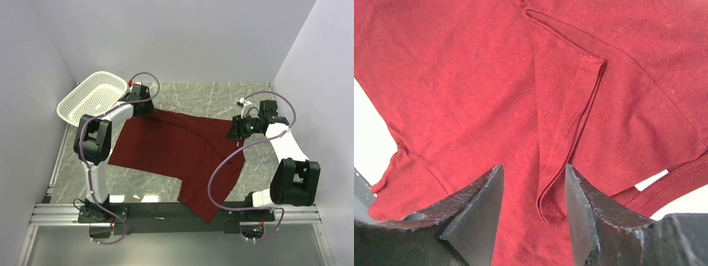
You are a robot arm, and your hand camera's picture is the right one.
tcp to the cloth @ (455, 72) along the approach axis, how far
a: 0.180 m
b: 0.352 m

a

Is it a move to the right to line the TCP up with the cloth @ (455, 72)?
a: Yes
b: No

b

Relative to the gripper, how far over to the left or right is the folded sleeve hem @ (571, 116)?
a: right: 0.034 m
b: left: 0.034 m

a

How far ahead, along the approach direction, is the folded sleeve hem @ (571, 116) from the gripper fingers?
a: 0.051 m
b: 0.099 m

b

